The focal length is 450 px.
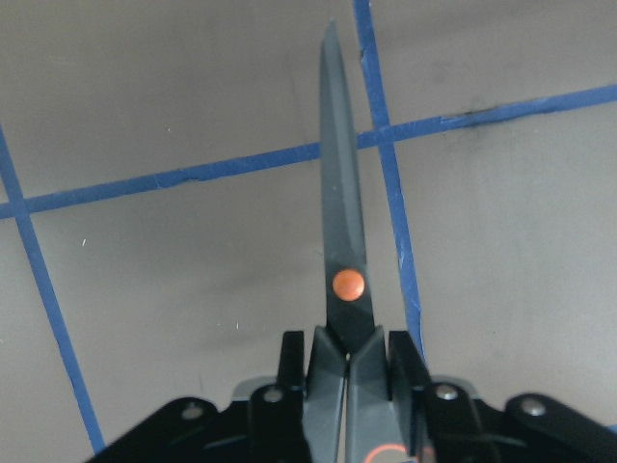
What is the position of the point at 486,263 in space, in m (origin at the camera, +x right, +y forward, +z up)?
(0.117, 0.301, -0.023)

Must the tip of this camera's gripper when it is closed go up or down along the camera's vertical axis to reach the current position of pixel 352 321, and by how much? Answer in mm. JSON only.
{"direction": "up", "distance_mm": 27}

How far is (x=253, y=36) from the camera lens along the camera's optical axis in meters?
0.275

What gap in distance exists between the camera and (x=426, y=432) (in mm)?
102

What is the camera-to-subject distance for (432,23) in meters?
0.276

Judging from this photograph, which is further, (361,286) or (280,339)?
(280,339)

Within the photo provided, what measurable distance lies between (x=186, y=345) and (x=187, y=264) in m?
0.058

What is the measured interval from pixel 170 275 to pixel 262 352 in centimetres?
8.3

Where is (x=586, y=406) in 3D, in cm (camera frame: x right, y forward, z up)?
(19.7, 31.9, -12.7)

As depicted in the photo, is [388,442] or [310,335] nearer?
[388,442]

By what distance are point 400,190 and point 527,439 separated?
0.204m

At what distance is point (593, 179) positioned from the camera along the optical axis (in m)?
0.292

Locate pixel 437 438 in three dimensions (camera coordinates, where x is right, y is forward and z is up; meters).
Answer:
(0.026, 0.091, -0.043)

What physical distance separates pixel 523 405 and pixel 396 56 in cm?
22.8

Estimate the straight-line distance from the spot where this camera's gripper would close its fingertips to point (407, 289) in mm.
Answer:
155

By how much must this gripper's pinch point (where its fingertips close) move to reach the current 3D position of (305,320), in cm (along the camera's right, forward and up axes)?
(-1.7, 14.7, -0.4)

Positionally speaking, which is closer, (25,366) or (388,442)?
(388,442)

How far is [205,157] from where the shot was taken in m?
0.287

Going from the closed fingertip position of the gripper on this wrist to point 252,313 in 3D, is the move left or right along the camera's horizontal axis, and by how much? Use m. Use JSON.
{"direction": "left", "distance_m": 0.054}

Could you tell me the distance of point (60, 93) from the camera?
0.915ft

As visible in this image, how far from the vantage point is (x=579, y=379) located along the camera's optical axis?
0.315 metres

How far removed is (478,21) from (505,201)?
11.4 centimetres

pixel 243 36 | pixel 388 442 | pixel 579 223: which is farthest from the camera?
pixel 579 223

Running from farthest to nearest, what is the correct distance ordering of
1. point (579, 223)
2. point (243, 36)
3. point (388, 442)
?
point (579, 223)
point (243, 36)
point (388, 442)

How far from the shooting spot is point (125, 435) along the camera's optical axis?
0.322 ft

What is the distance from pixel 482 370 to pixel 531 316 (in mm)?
51

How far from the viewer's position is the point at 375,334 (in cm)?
15.5
